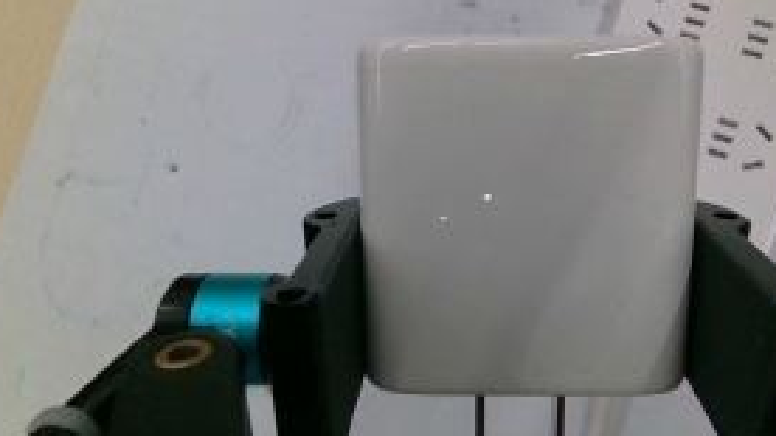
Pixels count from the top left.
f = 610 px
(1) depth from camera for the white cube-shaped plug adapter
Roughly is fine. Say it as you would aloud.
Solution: Eighty-four millimetres
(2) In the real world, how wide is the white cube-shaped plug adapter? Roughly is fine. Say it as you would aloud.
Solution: Forty-eight millimetres
